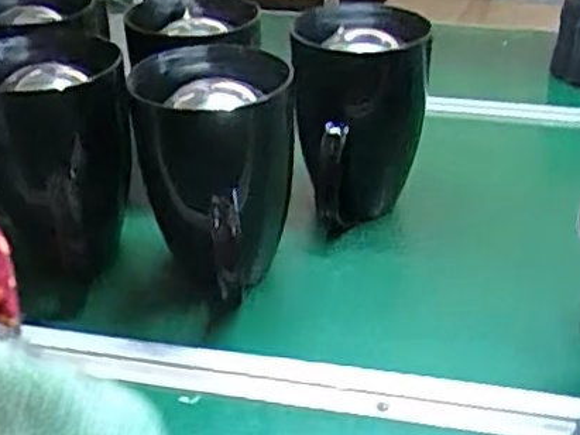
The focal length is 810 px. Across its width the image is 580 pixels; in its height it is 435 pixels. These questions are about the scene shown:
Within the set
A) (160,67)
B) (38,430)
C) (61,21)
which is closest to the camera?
(38,430)

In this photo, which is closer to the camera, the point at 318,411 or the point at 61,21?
the point at 318,411

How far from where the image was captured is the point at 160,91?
0.686 m

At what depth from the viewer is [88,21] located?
78.3cm

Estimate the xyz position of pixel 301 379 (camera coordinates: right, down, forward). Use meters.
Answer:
(0.008, 0.120, 0.599)

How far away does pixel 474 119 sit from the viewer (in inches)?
40.27

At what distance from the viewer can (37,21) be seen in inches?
31.16

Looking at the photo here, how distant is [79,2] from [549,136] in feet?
1.947

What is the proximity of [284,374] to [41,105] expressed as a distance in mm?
306

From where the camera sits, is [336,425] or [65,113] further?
[65,113]

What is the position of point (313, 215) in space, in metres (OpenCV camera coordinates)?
(0.024, -0.002, 0.791)

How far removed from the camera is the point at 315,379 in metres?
0.597

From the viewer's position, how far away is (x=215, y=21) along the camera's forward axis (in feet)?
2.581

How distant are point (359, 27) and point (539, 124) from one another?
377 mm

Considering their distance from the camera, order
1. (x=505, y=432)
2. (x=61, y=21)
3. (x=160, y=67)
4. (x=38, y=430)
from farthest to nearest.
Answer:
(x=61, y=21)
(x=160, y=67)
(x=505, y=432)
(x=38, y=430)

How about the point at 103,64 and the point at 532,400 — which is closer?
the point at 532,400

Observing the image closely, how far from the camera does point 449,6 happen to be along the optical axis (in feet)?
6.561

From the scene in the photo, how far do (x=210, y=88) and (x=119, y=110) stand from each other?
3.11 inches

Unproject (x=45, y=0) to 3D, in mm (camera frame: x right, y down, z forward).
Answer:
(-241, -214, 806)

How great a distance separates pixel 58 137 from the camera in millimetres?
703

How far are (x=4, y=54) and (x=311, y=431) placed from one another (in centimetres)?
41.1

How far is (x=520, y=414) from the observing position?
1.839 ft

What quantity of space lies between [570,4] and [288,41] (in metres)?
0.550
